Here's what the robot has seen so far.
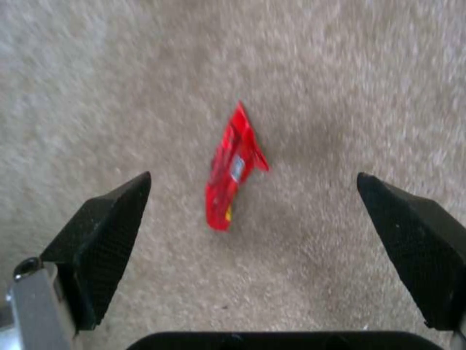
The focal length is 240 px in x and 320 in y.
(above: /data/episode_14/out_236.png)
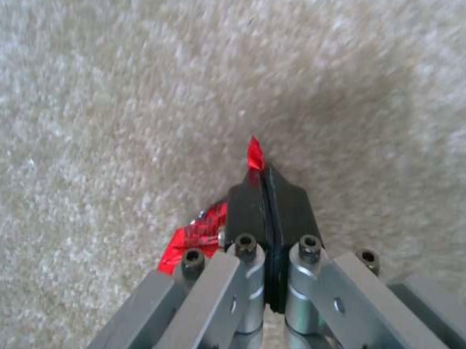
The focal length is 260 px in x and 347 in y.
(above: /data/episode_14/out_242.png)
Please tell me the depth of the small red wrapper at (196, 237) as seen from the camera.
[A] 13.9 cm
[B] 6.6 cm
[A] 13.9 cm
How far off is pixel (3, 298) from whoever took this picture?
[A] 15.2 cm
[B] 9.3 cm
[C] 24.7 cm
[A] 15.2 cm
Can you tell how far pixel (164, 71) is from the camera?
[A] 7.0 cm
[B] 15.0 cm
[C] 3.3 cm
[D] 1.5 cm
[B] 15.0 cm
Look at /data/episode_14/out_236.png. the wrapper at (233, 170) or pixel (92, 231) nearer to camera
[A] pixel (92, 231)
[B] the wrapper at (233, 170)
[A] pixel (92, 231)
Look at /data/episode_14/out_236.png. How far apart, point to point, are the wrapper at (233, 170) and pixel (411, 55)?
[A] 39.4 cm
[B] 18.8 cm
[B] 18.8 cm
